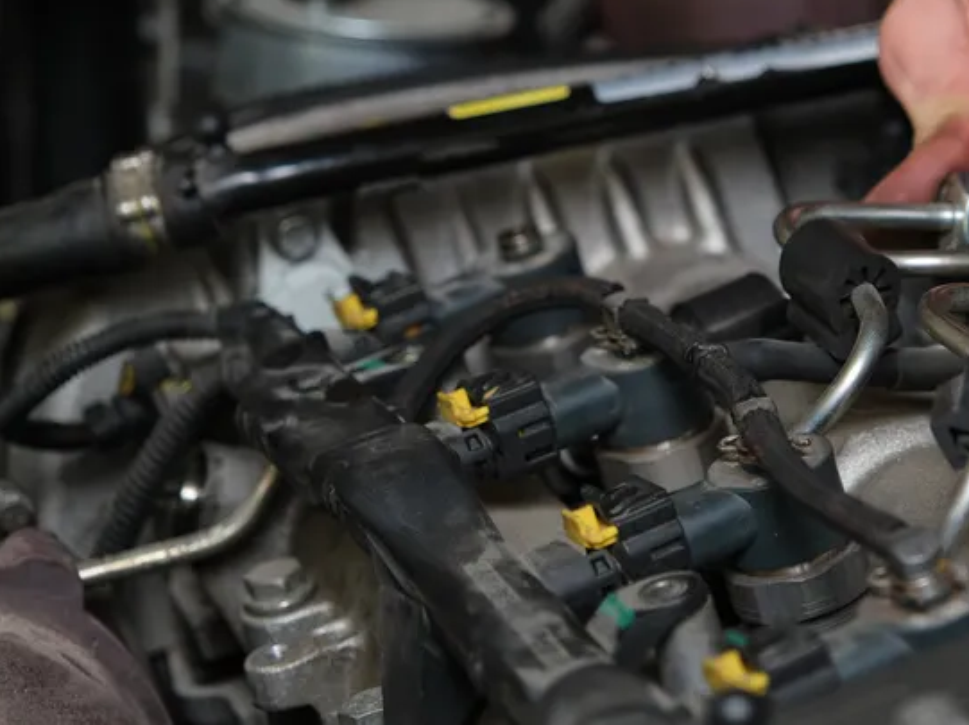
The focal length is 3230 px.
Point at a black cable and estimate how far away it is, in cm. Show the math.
Position in the image: (776, 441)
Edges: (625, 303), (921, 571)
Size in pixels = sqrt((921 - 625)**2 + (571 - 303)**2) = 399 px
Actual size ~ 8.7 cm
Depth = focal length * actual size / size in pixels = 3230 * 8.7 / 399 = 70.4 cm
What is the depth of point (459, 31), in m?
1.06
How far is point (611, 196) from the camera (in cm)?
91.6
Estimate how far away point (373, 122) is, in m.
0.88
